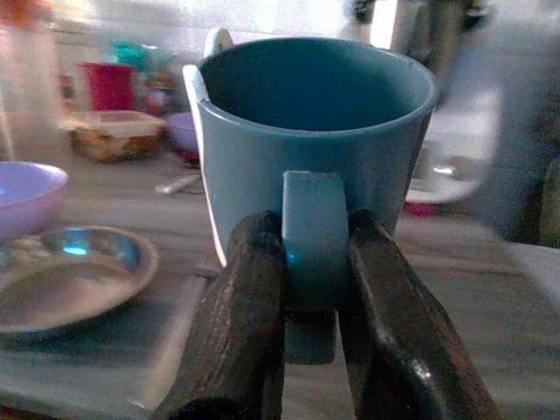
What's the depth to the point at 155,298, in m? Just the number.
0.248

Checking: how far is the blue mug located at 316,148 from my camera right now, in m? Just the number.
0.081

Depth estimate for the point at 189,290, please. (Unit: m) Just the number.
0.257

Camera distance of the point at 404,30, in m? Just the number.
0.460

